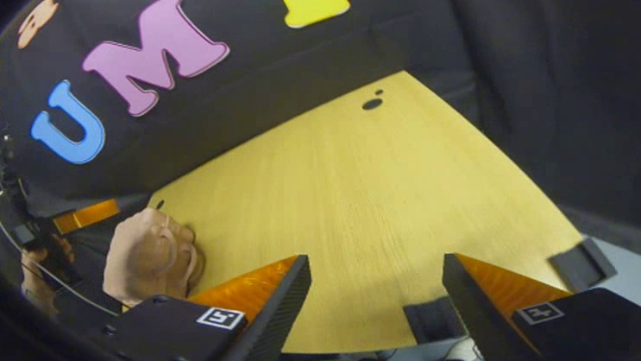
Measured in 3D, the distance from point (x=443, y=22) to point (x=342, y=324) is 842 mm.
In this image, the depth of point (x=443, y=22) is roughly 555 mm.
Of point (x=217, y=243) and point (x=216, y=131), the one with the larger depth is point (x=216, y=131).
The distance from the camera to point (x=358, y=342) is 263 mm.
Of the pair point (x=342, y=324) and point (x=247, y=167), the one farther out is point (x=247, y=167).
